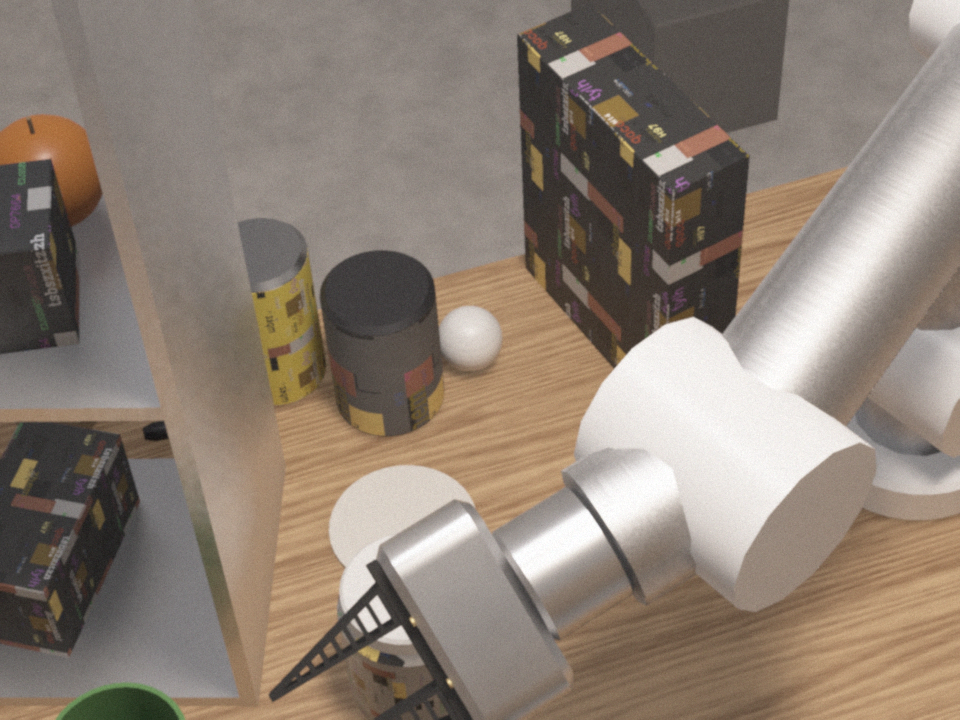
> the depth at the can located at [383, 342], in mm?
1197 millimeters, roughly.
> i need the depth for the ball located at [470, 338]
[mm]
It's 1276 millimeters away.
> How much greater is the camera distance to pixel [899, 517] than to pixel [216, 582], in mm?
Close to 164 millimeters.
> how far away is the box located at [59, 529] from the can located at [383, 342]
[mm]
About 229 millimeters, straight-line.
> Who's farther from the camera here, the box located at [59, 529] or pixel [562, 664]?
The box located at [59, 529] is more distant.
